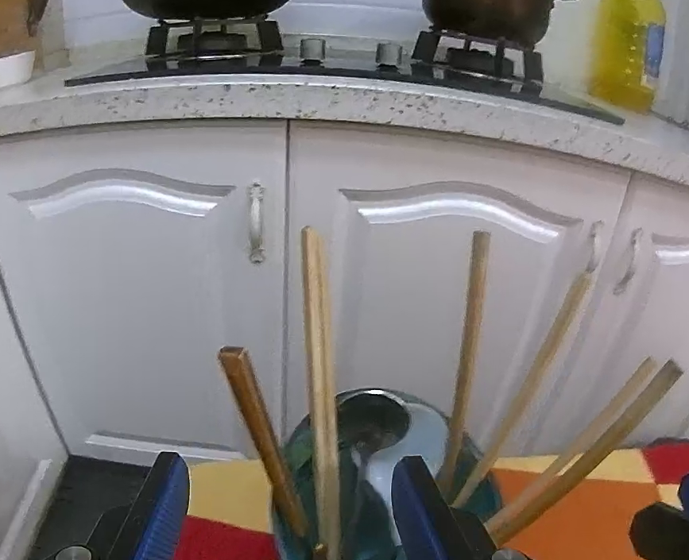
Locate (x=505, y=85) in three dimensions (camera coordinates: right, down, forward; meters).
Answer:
(0.239, -0.289, 0.652)

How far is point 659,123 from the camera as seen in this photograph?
851 millimetres

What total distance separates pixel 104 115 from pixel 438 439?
491 mm

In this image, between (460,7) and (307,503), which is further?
(460,7)

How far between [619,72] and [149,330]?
1.058 m

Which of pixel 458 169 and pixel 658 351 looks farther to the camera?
pixel 658 351

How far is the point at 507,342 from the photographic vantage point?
2.284ft

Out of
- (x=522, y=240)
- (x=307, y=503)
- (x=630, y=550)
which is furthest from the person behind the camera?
(x=522, y=240)

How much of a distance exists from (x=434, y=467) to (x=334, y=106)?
1.267ft

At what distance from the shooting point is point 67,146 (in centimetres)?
52.9

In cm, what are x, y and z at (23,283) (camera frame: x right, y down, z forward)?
(-48.4, -0.9, 63.0)

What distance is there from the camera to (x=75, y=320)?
2.187 feet

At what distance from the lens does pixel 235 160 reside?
55.4cm

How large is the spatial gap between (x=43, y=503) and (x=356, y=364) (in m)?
0.650

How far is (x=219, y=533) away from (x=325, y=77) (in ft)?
1.600

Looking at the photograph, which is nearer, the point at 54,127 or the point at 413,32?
the point at 54,127

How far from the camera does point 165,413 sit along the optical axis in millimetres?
774

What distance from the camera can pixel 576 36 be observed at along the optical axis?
3.118 feet

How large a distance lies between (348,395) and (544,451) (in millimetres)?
743

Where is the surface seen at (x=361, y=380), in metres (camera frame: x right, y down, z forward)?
(0.028, 0.153, 0.734)

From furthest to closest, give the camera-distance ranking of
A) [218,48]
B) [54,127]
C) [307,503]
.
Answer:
[218,48]
[54,127]
[307,503]

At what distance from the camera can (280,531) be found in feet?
0.653

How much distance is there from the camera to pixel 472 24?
0.681 meters
